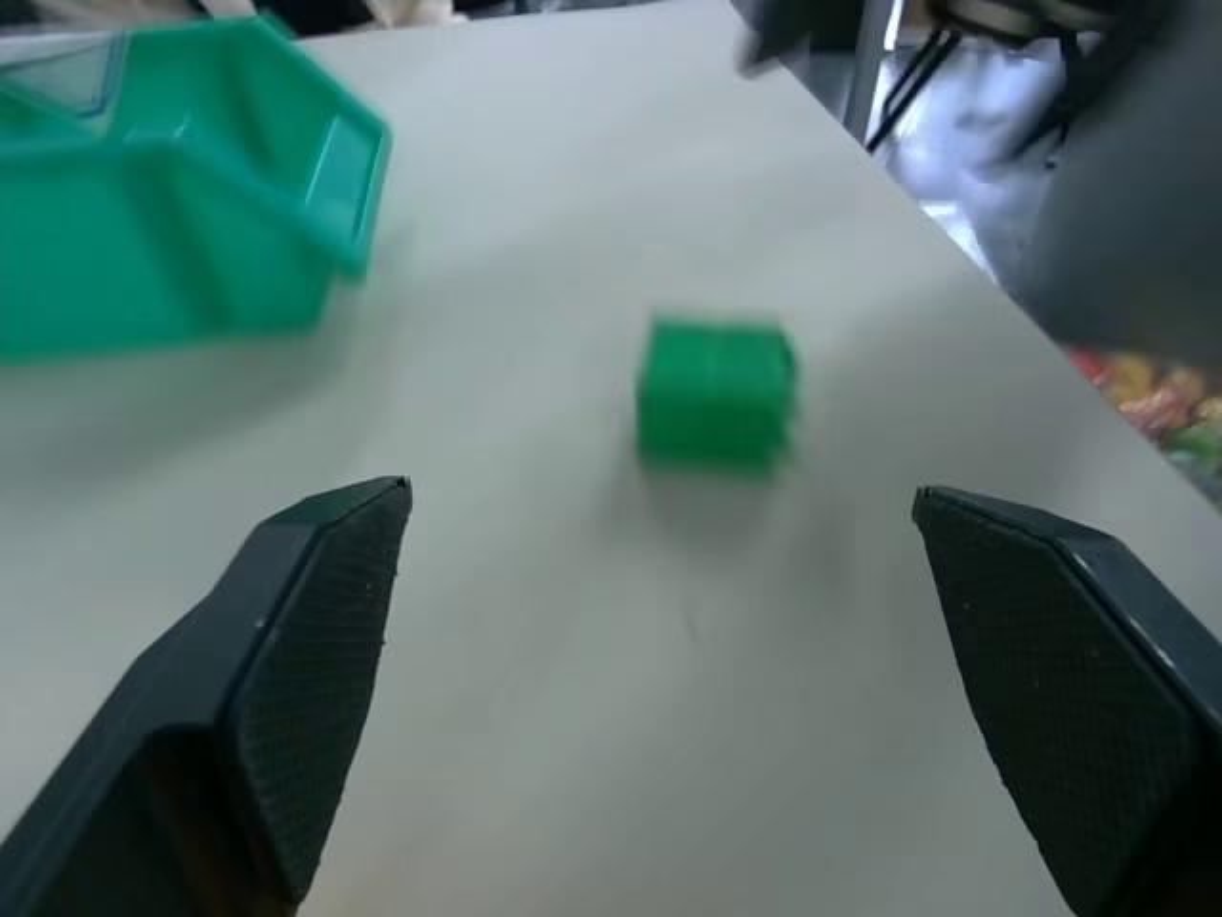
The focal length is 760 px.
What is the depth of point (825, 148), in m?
0.38
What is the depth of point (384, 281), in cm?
31.2
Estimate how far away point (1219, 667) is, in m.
0.06
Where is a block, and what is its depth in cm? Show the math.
Location: (715, 390)
Endpoints: (636, 388), (794, 400)
Span in the image = √((794 − 636)² + (400 − 388)²) = 158 px
Real span ≈ 4.1 cm
Depth = focal length × real span ÷ span in the image = 760 × 4.1 ÷ 158 = 19.7 cm
